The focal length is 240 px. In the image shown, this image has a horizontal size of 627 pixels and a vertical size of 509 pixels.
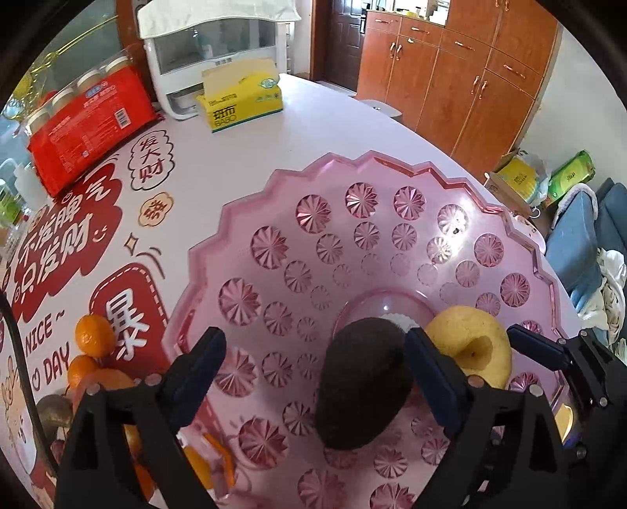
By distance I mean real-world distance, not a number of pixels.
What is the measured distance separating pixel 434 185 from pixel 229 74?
377mm

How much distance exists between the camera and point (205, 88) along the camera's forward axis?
0.30 metres

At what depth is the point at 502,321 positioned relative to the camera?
5.93 inches

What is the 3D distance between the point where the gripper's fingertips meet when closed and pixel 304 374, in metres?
0.04

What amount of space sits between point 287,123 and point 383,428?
0.40 meters

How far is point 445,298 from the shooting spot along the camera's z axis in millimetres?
183

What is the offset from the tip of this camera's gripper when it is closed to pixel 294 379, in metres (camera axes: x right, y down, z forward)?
(-0.011, 0.037, 0.009)

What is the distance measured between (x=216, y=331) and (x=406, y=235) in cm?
16.5

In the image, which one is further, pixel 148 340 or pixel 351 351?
pixel 148 340

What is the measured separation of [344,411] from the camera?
0.11 metres

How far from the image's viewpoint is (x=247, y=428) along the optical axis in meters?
0.10

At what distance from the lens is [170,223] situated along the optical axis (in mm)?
227

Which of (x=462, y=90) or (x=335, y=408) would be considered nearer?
(x=335, y=408)

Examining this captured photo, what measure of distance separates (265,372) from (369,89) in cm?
216.7

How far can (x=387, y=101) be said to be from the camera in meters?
1.53

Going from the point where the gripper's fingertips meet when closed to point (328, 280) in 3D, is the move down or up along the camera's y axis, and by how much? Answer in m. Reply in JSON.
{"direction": "up", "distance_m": 0.023}

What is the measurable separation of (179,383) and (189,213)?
0.697ft

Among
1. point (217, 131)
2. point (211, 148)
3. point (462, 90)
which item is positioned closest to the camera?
point (211, 148)

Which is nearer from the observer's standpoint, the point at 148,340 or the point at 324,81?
the point at 148,340

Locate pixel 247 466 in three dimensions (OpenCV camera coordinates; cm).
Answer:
(-3.0, 9.3, 7.9)

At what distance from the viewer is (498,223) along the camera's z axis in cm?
16.3

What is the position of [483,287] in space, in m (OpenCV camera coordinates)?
(0.147, 0.019, 0.169)

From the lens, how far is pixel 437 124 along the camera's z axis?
4.310ft

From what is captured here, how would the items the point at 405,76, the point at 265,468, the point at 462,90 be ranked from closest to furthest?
1. the point at 265,468
2. the point at 462,90
3. the point at 405,76

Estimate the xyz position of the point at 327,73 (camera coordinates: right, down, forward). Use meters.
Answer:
(0.202, -2.481, 2.368)

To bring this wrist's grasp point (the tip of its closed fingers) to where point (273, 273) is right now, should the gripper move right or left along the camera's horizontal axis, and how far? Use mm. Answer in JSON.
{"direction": "left", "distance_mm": 25}

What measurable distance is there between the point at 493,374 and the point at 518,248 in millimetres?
120
